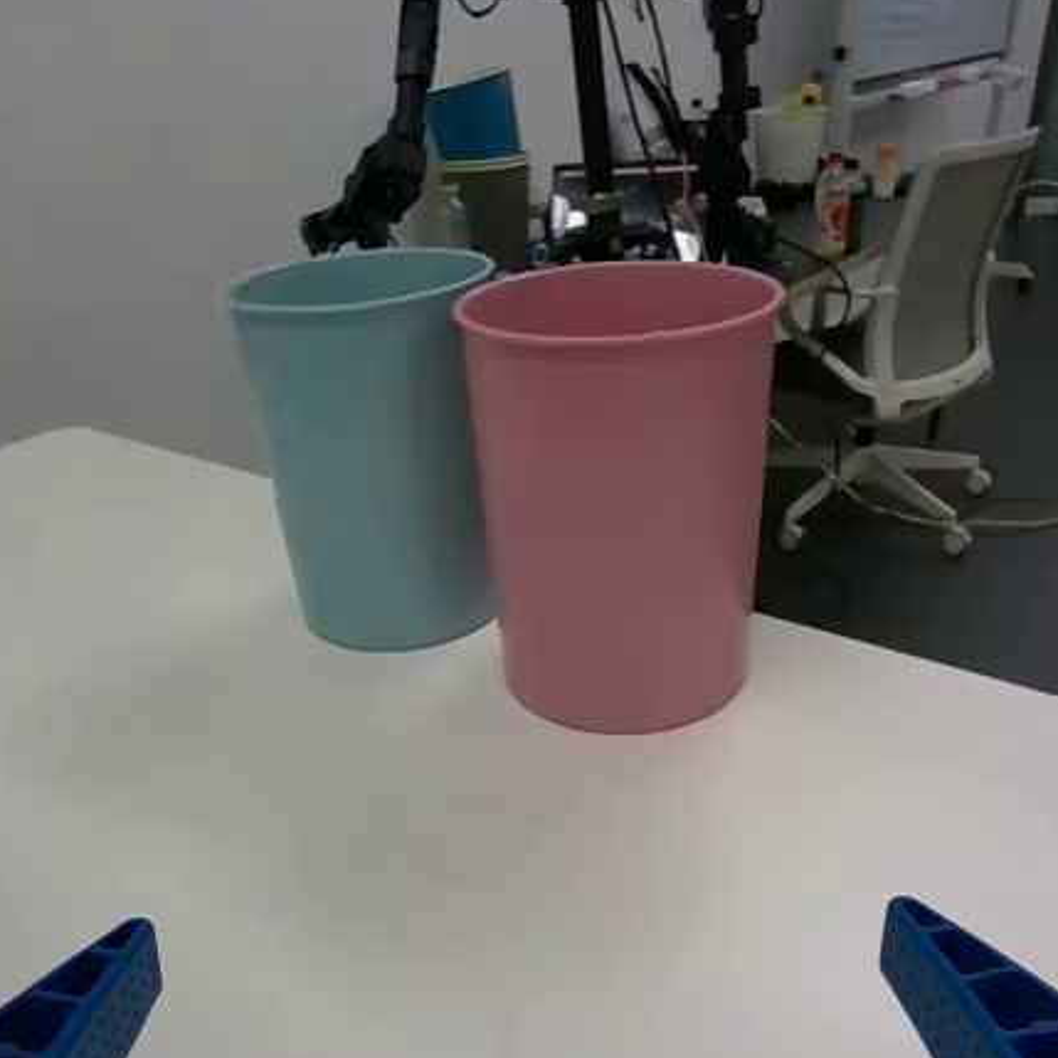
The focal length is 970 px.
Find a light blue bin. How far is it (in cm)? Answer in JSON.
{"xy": [358, 395], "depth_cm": 54.5}
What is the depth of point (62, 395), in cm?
161.6
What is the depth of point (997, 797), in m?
0.480
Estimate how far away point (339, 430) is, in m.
0.557
